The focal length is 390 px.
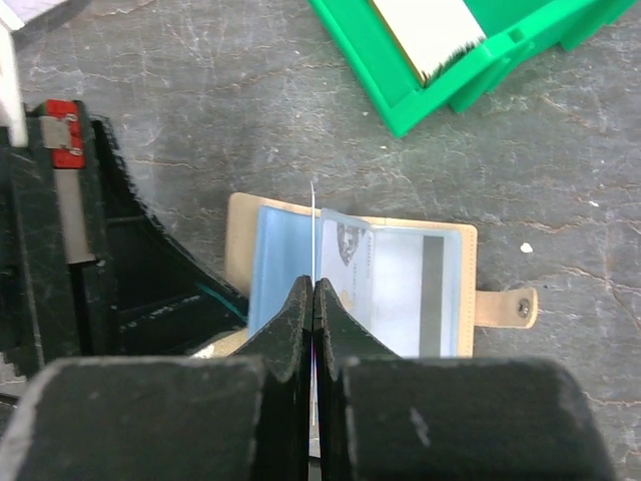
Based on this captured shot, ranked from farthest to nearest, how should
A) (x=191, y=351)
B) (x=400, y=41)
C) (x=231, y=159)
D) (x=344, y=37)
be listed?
(x=231, y=159) → (x=344, y=37) → (x=400, y=41) → (x=191, y=351)

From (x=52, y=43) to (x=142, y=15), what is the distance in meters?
0.063

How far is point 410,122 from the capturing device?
0.221 meters

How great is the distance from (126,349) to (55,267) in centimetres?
4.6

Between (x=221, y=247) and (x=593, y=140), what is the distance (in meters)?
0.257

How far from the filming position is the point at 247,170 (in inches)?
10.05

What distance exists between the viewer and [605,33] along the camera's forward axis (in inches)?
10.66

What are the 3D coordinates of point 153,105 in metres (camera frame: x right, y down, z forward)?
(-0.110, -0.091, 0.260)

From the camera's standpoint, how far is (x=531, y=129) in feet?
0.858

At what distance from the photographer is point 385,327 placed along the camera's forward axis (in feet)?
0.779

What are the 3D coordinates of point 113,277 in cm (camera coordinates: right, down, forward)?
(-7.1, 1.2, 13.6)

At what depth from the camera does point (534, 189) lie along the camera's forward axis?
25.6 cm

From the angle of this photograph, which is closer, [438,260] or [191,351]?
[191,351]

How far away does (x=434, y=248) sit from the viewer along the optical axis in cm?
24.8

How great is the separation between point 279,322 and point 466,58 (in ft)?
0.536

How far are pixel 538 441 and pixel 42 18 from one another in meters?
0.355

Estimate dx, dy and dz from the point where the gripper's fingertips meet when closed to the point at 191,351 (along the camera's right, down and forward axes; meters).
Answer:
(-0.054, 0.031, 0.024)

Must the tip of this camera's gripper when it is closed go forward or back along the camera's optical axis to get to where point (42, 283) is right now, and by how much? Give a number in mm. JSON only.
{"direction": "back", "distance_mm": 38}

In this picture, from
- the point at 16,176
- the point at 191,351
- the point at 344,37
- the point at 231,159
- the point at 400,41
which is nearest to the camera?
the point at 16,176

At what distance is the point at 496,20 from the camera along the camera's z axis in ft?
0.876

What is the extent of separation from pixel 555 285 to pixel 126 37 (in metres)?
0.329

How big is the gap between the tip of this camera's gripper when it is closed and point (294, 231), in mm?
73

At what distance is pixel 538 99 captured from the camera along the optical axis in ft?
0.866

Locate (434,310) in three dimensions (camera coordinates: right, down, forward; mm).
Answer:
(71, 42, 242)

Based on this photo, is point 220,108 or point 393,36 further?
point 220,108

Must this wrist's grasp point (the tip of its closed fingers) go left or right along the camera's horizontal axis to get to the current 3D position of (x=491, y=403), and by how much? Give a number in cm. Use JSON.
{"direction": "right", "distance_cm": 1.6}

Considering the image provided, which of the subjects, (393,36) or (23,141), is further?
(393,36)
